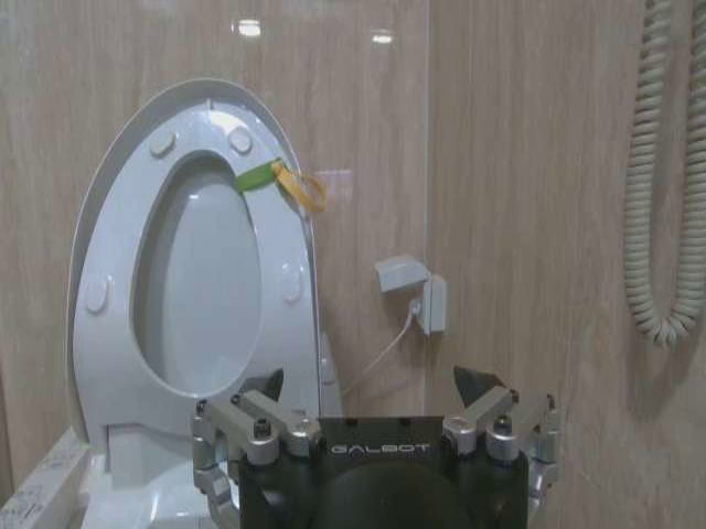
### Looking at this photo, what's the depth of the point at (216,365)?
61.6 cm

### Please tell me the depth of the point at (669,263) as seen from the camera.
27.4 cm

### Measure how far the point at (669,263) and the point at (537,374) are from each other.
22.4 cm

